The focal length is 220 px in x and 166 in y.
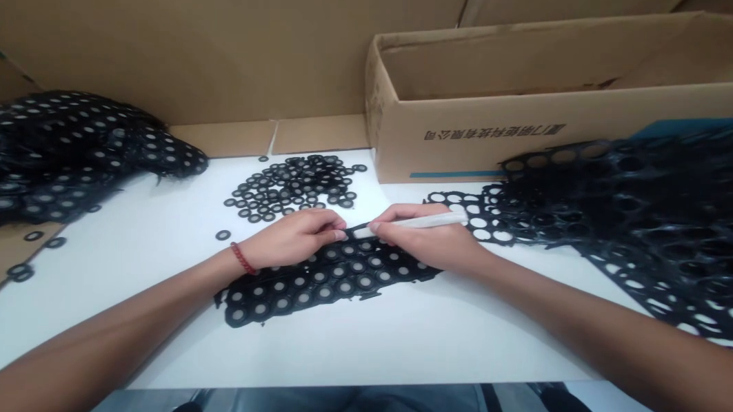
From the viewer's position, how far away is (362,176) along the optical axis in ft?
1.186

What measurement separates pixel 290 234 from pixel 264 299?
0.100 m

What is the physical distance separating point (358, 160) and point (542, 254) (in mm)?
301

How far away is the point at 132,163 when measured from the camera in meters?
0.271

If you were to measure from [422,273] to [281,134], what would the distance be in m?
0.458

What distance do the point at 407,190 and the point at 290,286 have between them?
236mm

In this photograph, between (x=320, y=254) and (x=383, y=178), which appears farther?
(x=383, y=178)

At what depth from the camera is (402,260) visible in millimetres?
255

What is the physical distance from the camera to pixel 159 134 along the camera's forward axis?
1.013 ft

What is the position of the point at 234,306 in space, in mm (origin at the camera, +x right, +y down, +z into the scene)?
(-136, 138, 204)

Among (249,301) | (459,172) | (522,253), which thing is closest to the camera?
(249,301)

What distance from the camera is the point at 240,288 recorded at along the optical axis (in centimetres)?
21.7

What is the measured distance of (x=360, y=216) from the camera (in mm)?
298

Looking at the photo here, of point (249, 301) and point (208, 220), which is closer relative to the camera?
point (249, 301)

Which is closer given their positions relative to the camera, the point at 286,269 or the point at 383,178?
the point at 286,269

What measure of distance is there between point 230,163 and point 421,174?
334mm

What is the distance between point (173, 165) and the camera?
302mm

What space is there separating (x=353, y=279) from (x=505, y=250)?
180 mm

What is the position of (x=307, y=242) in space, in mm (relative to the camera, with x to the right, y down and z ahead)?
(-56, 46, 201)

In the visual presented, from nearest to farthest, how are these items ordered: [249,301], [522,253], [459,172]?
[249,301] → [522,253] → [459,172]

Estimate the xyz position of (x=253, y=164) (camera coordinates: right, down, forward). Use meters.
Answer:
(-0.204, -0.100, 0.373)

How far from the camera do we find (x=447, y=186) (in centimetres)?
35.0

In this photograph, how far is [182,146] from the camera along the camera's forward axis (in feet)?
1.076
